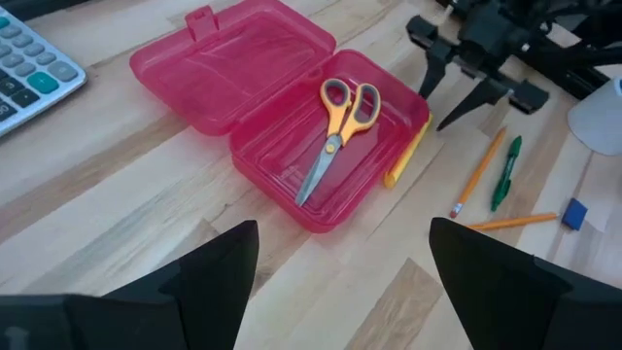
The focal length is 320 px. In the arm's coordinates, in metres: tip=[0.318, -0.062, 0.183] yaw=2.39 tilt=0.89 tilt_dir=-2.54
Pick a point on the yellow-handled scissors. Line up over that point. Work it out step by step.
Yellow-handled scissors: pixel (360, 122)
Going straight down, the gripper lands at: (270, 305)
Gap right in the image ≈ 0.093 m
Gap up in the image ≈ 0.211 m
Image right, in the arm's axes = (cos(yaw), sin(yaw)) = (cos(2.39), sin(2.39)) = (-0.731, 0.683)
Image up, in the arm's axes = (-sin(yaw), cos(yaw)) = (-0.683, -0.731)
Move = gap right × image right + gap up × image up = 0.093 × (-0.731, 0.683) + 0.211 × (-0.683, -0.731) = (-0.212, -0.091) m
New position = tip + move = (0.318, -0.062) + (-0.212, -0.091) = (0.106, -0.153) m
Length of the move = √((-0.212)² + (-0.091)²) = 0.231 m
Already lined up (within 0.02 m)? 0.231 ≥ 0.02, so no
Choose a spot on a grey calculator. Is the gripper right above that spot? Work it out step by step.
Grey calculator: pixel (42, 76)
Going straight down, the gripper lands at: (270, 305)
Gap right in the image ≈ -0.241 m
Gap up in the image ≈ 0.201 m
Image right, in the arm's axes = (cos(yaw), sin(yaw)) = (cos(2.39), sin(2.39)) = (-0.731, 0.683)
Image up, in the arm's axes = (-sin(yaw), cos(yaw)) = (-0.683, -0.731)
Move = gap right × image right + gap up × image up = -0.241 × (-0.731, 0.683) + 0.201 × (-0.683, -0.731) = (0.039, -0.312) m
New position = tip + move = (0.318, -0.062) + (0.039, -0.312) = (0.357, -0.374) m
Length of the move = √(0.039² + (-0.312)²) = 0.314 m
Lined up (within 0.02 m)? 0.314 ≥ 0.02, so no
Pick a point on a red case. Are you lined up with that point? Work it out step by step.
Red case: pixel (236, 71)
Going straight down, the gripper lands at: (270, 305)
Gap right in the image ≈ -0.060 m
Gap up in the image ≈ 0.260 m
Image right, in the arm's axes = (cos(yaw), sin(yaw)) = (cos(2.39), sin(2.39)) = (-0.731, 0.683)
Image up, in the arm's axes = (-sin(yaw), cos(yaw)) = (-0.683, -0.731)
Move = gap right × image right + gap up × image up = -0.060 × (-0.731, 0.683) + 0.260 × (-0.683, -0.731) = (-0.134, -0.231) m
New position = tip + move = (0.318, -0.062) + (-0.134, -0.231) = (0.184, -0.293) m
Length of the move = √((-0.134)² + (-0.231)²) = 0.267 m
Lined up (within 0.02 m)? 0.267 ≥ 0.02, so no
